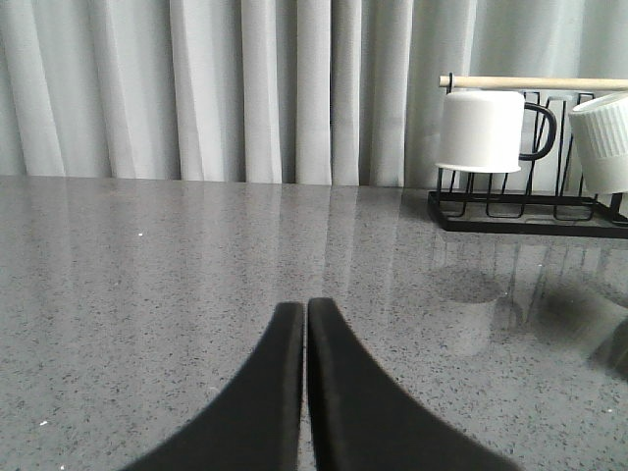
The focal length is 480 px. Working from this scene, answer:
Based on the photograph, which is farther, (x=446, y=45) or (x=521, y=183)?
(x=446, y=45)

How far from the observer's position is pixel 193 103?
0.74m

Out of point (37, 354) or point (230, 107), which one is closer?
point (37, 354)

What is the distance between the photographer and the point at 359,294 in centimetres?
41.9

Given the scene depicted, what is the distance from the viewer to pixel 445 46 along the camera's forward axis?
2.413 ft

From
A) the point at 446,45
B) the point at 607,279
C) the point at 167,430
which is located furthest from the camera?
the point at 446,45

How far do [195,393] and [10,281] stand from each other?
0.25 metres

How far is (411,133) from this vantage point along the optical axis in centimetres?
78.1

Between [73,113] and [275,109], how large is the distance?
1.084 ft

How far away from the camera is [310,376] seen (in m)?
0.10

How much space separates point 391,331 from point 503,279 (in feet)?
0.51

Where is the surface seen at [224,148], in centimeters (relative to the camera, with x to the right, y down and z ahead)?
(-14.8, -10.7, 78.8)

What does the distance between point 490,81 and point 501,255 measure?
0.719 ft

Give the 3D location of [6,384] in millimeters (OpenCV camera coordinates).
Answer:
(-192, 106, 301)

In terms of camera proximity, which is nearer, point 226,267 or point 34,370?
point 34,370

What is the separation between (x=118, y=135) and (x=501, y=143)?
571 mm

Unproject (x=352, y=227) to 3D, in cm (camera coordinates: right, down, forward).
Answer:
(4.7, 1.6, 58.7)

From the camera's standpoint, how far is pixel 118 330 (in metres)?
0.36

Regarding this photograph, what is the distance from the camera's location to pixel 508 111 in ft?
1.72

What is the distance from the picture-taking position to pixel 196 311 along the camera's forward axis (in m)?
0.39

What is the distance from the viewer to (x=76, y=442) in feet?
0.85

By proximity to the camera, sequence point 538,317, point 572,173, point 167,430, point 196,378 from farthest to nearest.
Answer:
point 572,173 > point 538,317 > point 196,378 > point 167,430

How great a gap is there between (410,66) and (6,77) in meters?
0.63
